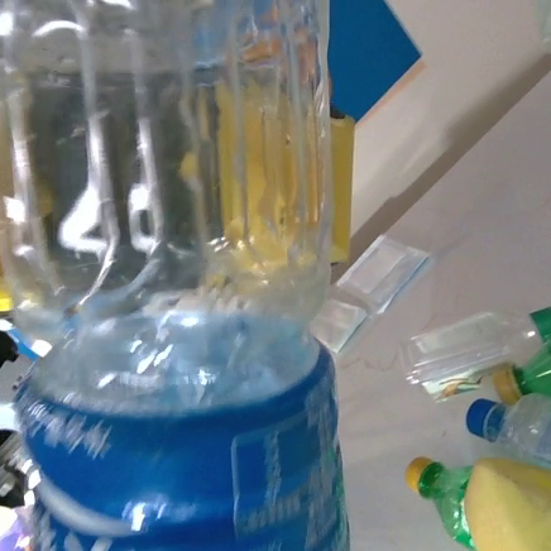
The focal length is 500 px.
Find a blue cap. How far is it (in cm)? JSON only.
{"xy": [487, 413], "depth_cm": 39.6}
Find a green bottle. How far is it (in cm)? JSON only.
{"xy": [441, 485], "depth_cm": 38.3}
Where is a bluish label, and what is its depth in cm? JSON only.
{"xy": [214, 508], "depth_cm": 7.6}
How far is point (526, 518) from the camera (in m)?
0.077
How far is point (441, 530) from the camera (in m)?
0.410
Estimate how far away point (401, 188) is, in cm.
76.6
